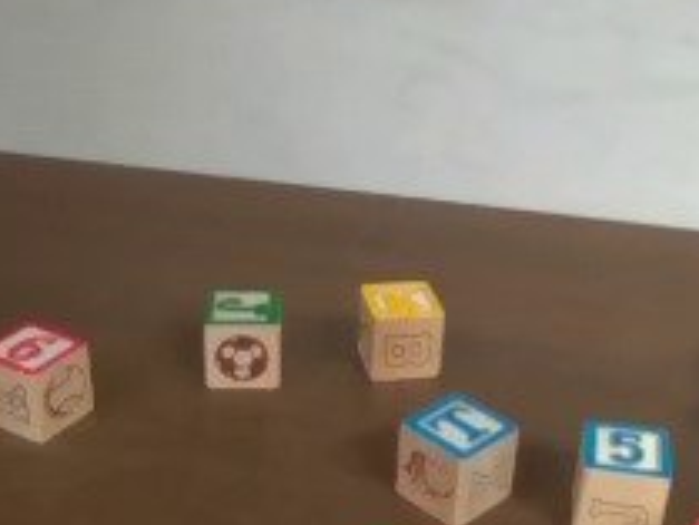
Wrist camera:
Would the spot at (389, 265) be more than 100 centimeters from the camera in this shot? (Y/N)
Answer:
N
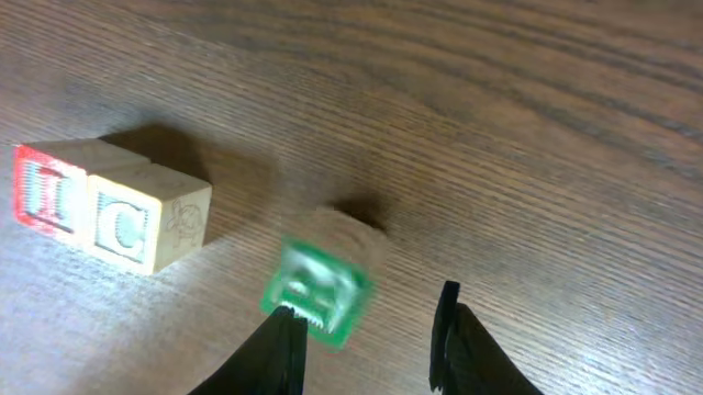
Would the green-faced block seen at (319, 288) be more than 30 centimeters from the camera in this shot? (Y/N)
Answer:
N
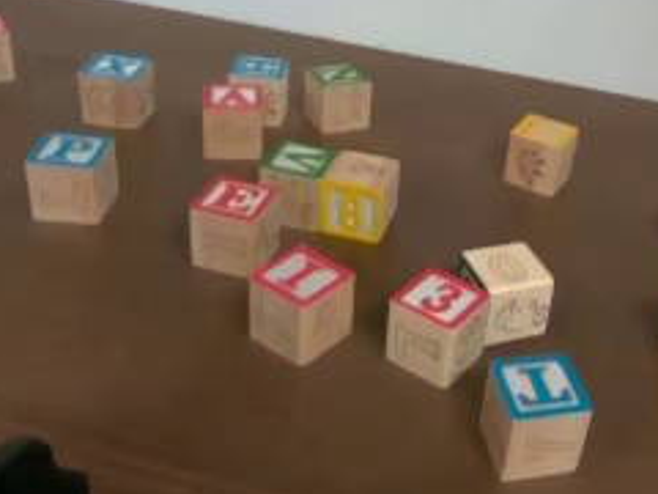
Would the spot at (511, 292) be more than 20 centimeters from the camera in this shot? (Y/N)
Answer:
Y
